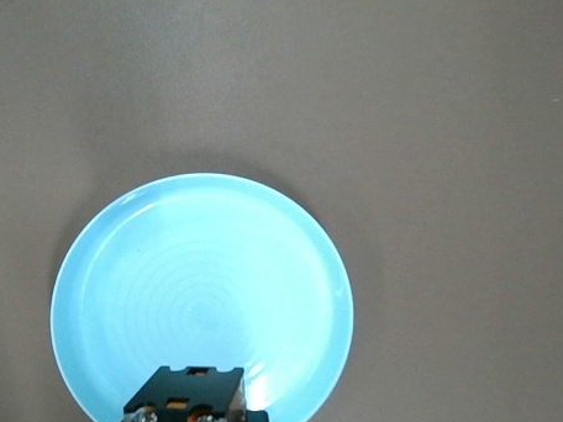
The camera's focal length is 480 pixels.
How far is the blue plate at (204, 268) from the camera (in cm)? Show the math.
Actual size ≈ 18.3 cm
Edge pixels: (53, 295), (352, 314)
Apparent size = √((352 − 53)² + (314 − 295)²) = 300 px
Distance from the camera = focal length × actual size ÷ apparent size = 480 × 18.3 ÷ 300 = 29.3 cm
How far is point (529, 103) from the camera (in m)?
0.302
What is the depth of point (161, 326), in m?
0.306
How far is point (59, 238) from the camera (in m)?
0.295
